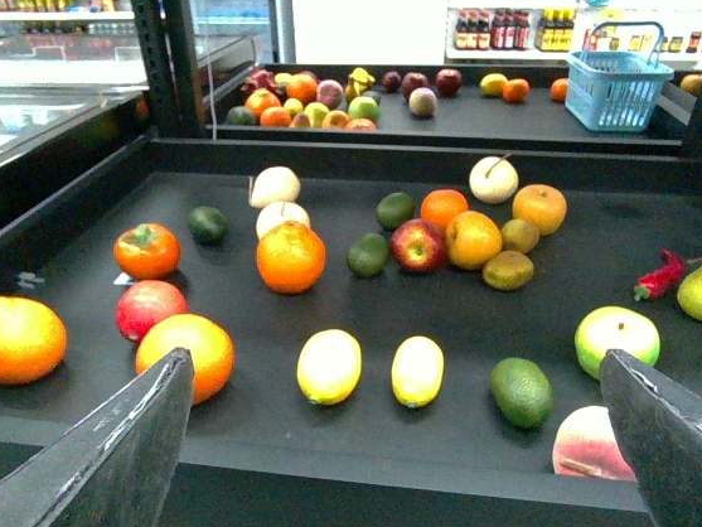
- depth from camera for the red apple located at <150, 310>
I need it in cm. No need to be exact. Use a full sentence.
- The red apple located at <150, 310> has a depth from the camera of 59 centimeters.
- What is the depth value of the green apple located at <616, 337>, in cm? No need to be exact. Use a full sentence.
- In this image, the depth of the green apple located at <616, 337> is roughly 54 centimeters.
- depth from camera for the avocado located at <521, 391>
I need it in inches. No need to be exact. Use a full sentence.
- The camera sees the avocado located at <521, 391> at a depth of 20 inches.
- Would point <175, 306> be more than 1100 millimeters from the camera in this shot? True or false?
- False.
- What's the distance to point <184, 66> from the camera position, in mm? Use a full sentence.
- The camera sees point <184, 66> at a depth of 1241 millimeters.
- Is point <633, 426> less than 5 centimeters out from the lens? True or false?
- False.
